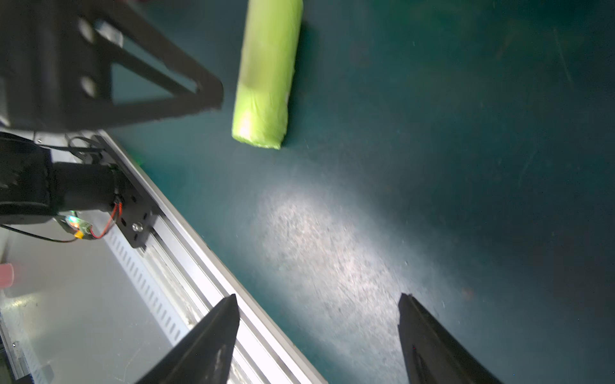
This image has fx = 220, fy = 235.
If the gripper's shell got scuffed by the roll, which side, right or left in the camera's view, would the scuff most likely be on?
Left
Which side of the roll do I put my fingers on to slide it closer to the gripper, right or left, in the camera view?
Left
